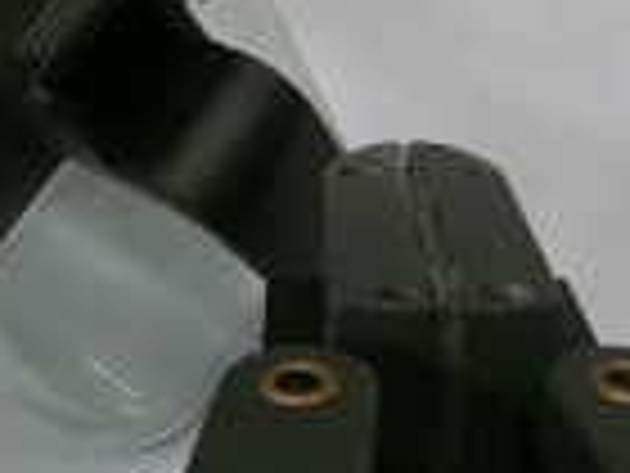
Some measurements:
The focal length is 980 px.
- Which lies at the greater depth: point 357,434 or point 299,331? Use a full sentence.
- Of point 357,434 and point 299,331, the more remote from the camera is point 299,331.
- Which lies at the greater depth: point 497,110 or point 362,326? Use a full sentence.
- Of point 497,110 and point 362,326, the more remote from the camera is point 497,110.
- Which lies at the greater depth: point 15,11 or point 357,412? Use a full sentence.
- Of point 15,11 and point 357,412, the more remote from the camera is point 15,11.
